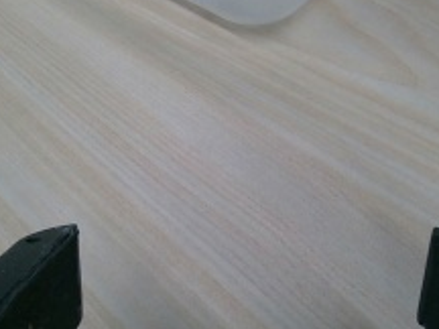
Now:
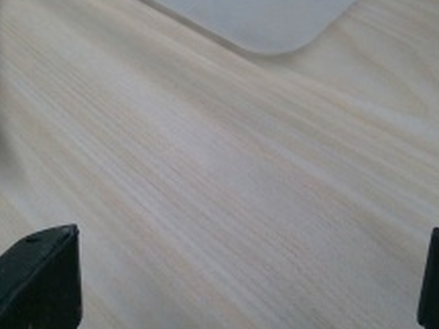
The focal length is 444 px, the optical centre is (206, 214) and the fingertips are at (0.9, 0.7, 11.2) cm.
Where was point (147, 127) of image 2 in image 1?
[127, 102]
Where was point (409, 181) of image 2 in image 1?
[397, 151]
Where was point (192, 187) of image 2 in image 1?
[173, 162]
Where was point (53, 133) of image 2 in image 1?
[31, 109]
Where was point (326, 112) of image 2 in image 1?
[311, 83]
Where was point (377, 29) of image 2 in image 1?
out of view
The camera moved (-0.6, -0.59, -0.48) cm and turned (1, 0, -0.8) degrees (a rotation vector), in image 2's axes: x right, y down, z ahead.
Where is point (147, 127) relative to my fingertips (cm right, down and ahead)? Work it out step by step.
Match in image 1: (127, 102)
Lens distortion: small
With the camera's turn undone = (127, 102) rotated by (-1, 0, 0.8) degrees = (129, 109)
Parallax in x = 129 - 147 = -18 px
Pixels from centre = 129 - 206 = -77 px
Depth = (focal length × move right - pixels from centre × move ahead) / parallax = (444 × (-0.6) - (-77) × (-0.48)) / (-18) = (-266.4 - 36.96) / (-18) = -303.36 / (-18) = 16.9 cm
Right of the camera = (x - centre x) × depth / focal length = (147 - 206) × 16.9 / 444 = -2.2 cm
Down from the camera = (y - centre y) × depth / focal length = (127 - 214) × 16.9 / 444 = -3.3 cm
From the fingertips = (right, down, depth) - fingertips = (-2.2, -3.3, 16.9) - (0.9, 0.7, 11.2) = (-3.1, -4.0, 5.7) cm
Between the fingers? no
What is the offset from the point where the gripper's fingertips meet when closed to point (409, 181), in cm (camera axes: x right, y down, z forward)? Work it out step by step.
Match in image 1: (397, 151)
Lens distortion: small
With the camera's turn undone = (397, 151) rotated by (-1, 0, 0.8) degrees = (397, 162)
Parallax in y = 162 - 181 = -19 px
Pixels from centre = 162 - 214 = -52 px
Depth = (focal length × move down - pixels from centre × move ahead) / parallax = (444 × (-0.59) - (-52) × (-0.48)) / (-19) = (-261.96 - 24.96) / (-19) = -286.92 / (-19) = 15.1 cm
Right of the camera = (x - centre x) × depth / focal length = (409 - 206) × 15.1 / 444 = 6.9 cm
Down from the camera = (y - centre y) × depth / focal length = (181 - 214) × 15.1 / 444 = -1.1 cm
From the fingertips = (right, down, depth) - fingertips = (6.9, -1.1, 15.1) - (0.9, 0.7, 11.2) = (6.0, -1.8, 3.9) cm
Between the fingers? no
